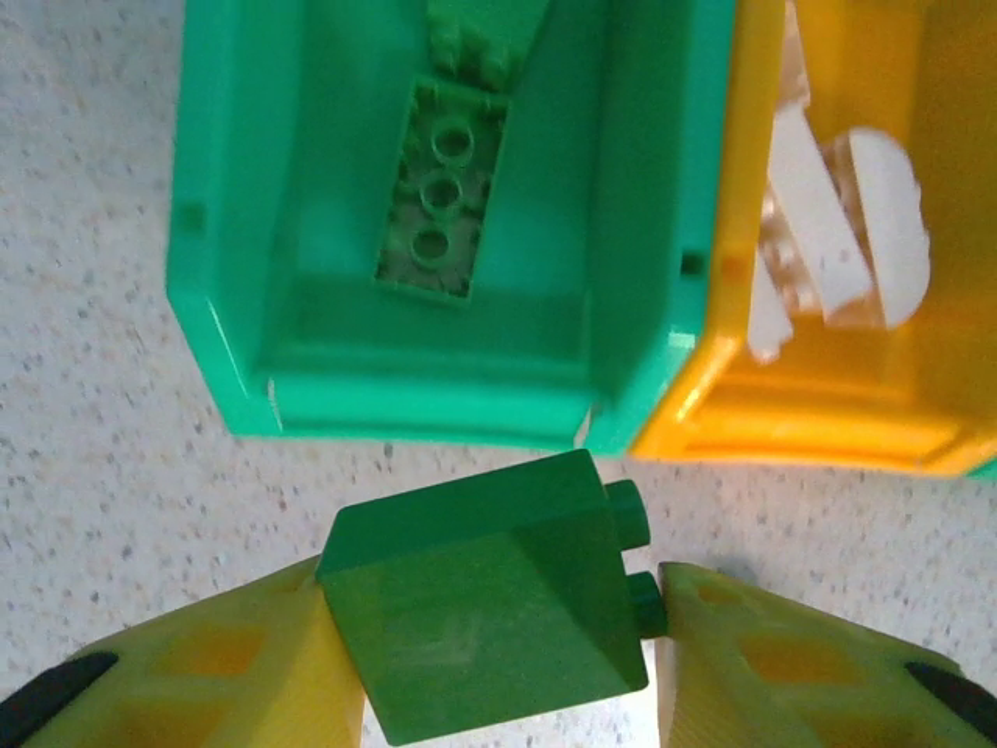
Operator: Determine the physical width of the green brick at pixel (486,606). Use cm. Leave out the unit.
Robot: 3.7
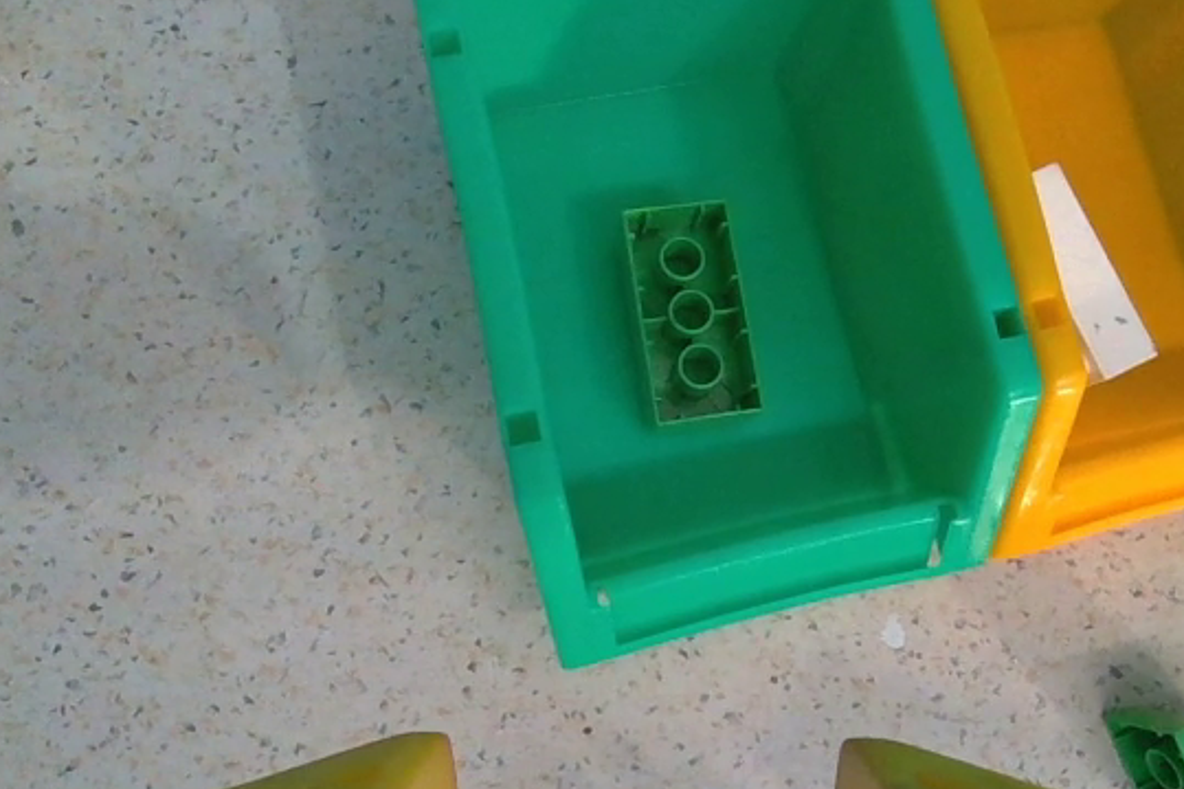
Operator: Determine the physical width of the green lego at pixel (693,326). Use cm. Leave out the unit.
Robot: 3.1
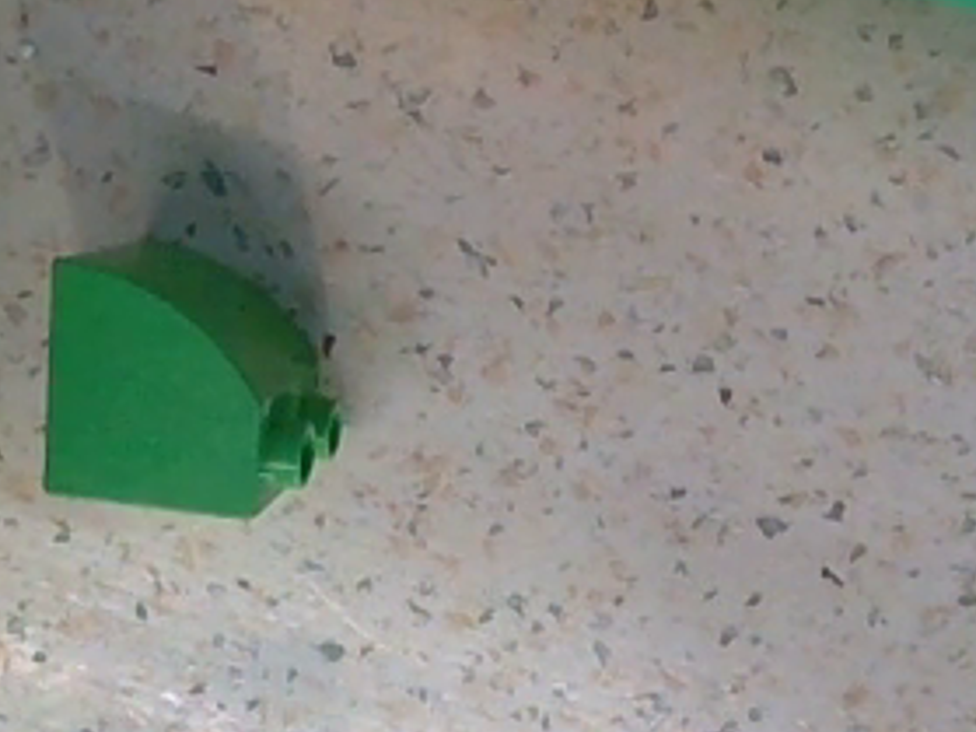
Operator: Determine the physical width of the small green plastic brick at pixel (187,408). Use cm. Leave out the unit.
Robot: 3.6
